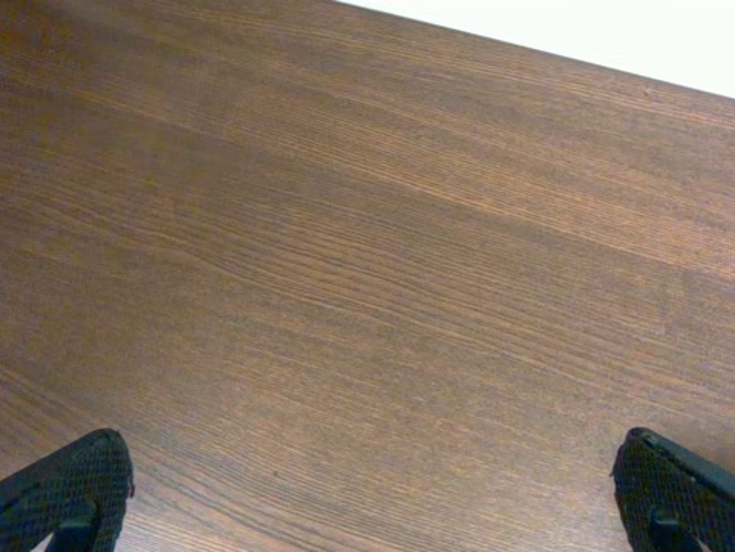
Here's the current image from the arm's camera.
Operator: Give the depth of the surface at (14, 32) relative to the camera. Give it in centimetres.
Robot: 44 cm
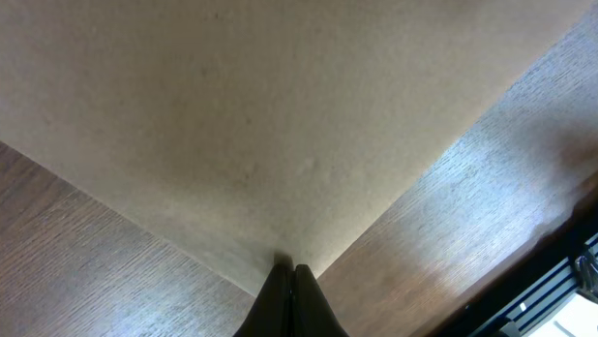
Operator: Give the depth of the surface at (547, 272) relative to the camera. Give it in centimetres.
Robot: 31 cm
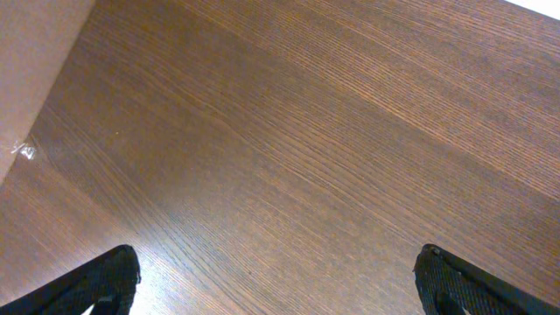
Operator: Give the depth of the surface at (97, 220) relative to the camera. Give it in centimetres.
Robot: 37 cm
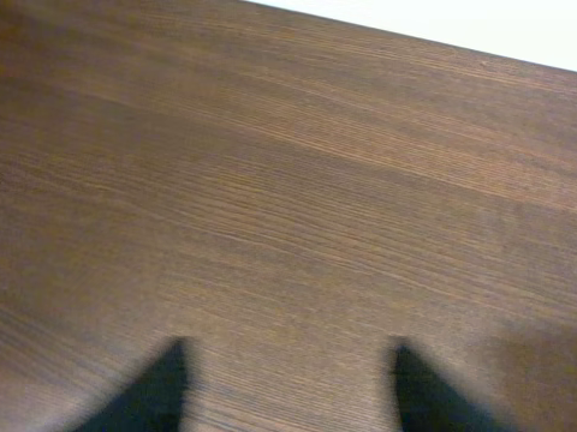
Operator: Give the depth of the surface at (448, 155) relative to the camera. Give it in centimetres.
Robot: 38 cm
